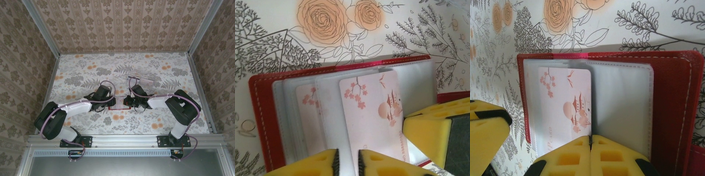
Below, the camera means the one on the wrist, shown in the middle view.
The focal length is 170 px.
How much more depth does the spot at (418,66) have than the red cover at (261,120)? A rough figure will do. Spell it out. Fifty-nine millimetres
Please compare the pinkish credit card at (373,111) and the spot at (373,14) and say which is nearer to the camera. The pinkish credit card at (373,111)
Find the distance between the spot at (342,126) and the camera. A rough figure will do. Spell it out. One hundred eighteen millimetres
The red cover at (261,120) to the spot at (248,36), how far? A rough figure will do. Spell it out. Fifty-three millimetres
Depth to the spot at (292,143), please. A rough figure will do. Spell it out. One hundred six millimetres
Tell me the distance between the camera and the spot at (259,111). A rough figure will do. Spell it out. Ninety-nine millimetres
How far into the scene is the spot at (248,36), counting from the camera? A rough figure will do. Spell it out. One hundred seven millimetres
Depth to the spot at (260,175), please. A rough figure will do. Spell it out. One hundred four millimetres
